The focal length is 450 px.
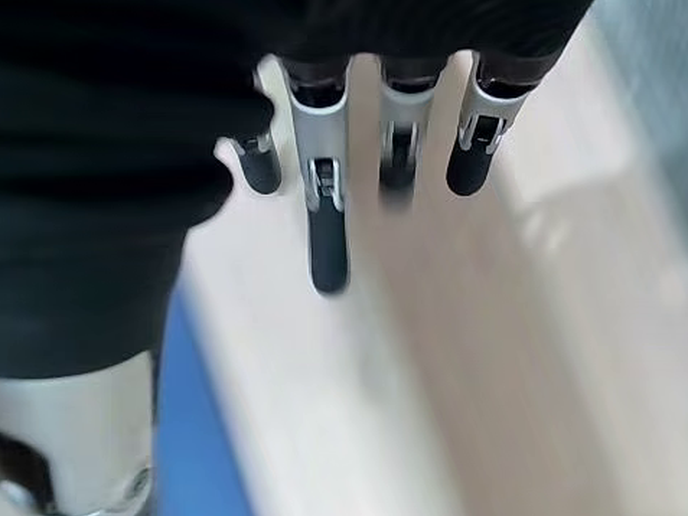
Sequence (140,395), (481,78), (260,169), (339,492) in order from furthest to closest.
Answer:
(339,492) > (260,169) > (481,78) > (140,395)

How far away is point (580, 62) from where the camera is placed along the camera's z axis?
0.483m

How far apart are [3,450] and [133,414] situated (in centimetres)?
1.7

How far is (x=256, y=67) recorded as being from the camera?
0.204 feet

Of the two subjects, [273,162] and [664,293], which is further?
[664,293]

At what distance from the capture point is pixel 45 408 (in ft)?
0.184

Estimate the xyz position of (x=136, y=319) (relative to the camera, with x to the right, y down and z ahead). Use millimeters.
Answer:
(-28, 8, 59)

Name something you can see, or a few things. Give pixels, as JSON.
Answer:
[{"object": "folder", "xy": [217, 502]}, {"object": "light wood panel", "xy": [460, 399]}]

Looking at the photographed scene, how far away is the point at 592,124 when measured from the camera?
19.00 inches

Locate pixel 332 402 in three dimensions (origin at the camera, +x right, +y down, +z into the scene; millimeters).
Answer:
(-6, 76, 234)

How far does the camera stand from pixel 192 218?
0.205ft

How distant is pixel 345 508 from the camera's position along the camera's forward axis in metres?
0.238

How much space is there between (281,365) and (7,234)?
0.711 ft

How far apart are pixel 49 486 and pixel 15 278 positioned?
34 millimetres

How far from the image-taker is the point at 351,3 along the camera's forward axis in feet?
0.230

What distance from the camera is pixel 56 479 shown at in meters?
0.061

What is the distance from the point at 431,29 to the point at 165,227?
0.184ft

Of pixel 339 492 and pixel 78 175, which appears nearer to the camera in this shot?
pixel 78 175
